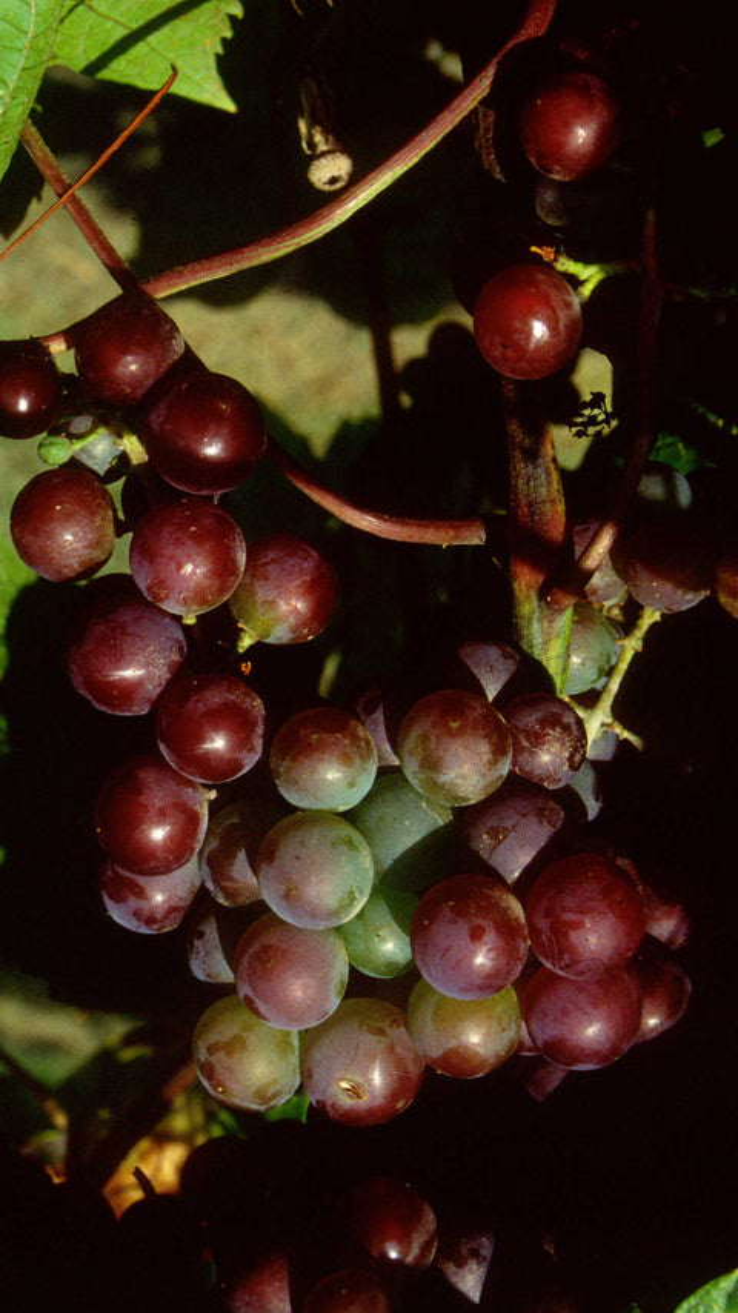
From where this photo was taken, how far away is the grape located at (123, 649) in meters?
Around 0.161 metres.
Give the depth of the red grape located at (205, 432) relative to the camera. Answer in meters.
Around 0.151 metres.
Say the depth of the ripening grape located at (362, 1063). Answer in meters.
Around 0.163 metres.
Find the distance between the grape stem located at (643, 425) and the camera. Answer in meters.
Around 0.153 metres.
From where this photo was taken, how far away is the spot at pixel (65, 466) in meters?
Around 0.165 metres.
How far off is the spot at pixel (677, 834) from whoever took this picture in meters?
Around 0.188 metres.
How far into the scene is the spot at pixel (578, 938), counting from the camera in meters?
Around 0.152 metres.
